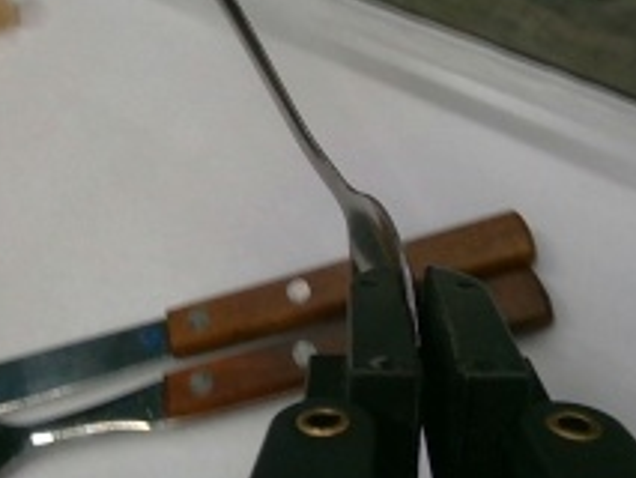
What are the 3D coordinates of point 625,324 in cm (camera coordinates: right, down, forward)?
(7.7, 2.1, 15.8)

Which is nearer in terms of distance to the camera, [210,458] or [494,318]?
[494,318]

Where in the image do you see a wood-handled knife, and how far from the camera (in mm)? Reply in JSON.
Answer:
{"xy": [312, 294], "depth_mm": 168}

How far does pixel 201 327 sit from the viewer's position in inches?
6.64

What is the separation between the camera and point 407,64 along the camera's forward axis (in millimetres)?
221

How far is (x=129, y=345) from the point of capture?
0.571ft

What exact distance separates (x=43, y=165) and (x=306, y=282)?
110 millimetres

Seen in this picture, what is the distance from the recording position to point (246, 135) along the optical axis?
0.706 feet

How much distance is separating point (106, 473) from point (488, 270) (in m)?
0.108

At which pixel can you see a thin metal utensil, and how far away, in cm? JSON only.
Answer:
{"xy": [282, 91], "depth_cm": 22.2}

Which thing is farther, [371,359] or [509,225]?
[509,225]

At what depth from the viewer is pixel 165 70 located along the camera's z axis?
240 millimetres

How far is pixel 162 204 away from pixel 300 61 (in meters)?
0.071

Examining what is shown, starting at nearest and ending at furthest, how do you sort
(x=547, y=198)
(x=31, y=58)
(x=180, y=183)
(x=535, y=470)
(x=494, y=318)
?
(x=535, y=470), (x=494, y=318), (x=547, y=198), (x=180, y=183), (x=31, y=58)

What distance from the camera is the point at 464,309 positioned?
0.088 metres

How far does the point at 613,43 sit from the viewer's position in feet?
0.606

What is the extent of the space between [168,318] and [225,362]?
22 mm

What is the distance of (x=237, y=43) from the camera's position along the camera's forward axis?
0.242 metres

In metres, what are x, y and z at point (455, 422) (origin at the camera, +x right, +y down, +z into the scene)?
(0.016, 0.021, 0.073)
